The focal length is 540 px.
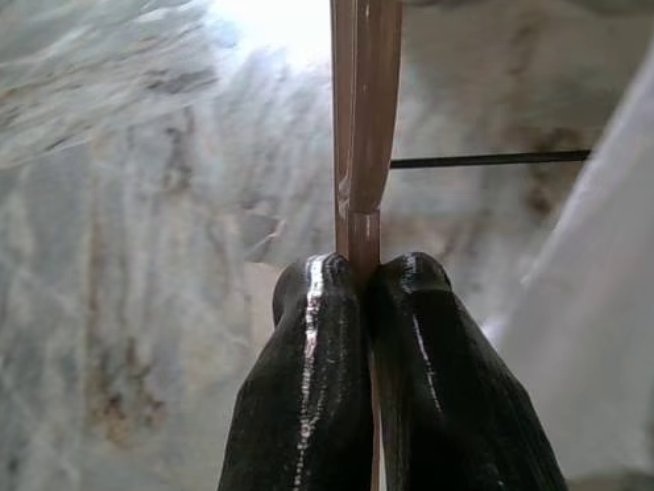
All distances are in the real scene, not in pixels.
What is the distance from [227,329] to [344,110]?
0.851 meters

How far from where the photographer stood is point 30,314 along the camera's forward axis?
3.233ft

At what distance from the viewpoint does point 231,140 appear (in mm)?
1119

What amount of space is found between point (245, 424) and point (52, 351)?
101.2 centimetres

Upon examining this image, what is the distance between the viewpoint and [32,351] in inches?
37.22

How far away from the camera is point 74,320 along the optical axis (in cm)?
96.2

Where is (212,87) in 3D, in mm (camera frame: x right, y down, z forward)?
(-259, -355, 1211)

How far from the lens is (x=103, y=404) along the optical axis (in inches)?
34.42

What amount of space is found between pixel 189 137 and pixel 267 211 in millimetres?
281

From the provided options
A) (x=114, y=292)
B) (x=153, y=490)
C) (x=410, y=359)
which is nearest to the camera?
(x=410, y=359)

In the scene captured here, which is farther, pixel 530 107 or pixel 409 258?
pixel 530 107

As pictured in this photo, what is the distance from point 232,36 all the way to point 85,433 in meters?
0.931

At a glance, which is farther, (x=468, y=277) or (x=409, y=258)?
(x=468, y=277)

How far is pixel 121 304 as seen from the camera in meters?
0.963

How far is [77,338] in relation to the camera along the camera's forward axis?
0.942 metres

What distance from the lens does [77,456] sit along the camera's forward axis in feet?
2.756

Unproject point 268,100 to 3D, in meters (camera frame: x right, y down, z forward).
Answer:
(-0.127, -0.310, 1.160)

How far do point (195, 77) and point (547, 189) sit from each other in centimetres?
80.2

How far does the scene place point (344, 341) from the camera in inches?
2.81

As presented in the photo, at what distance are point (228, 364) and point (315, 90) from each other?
608 mm

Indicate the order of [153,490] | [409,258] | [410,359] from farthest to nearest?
1. [153,490]
2. [409,258]
3. [410,359]

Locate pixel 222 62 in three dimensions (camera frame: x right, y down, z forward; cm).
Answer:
(-24.5, -42.5, 125.1)

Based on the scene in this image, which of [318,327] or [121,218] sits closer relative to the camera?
[318,327]
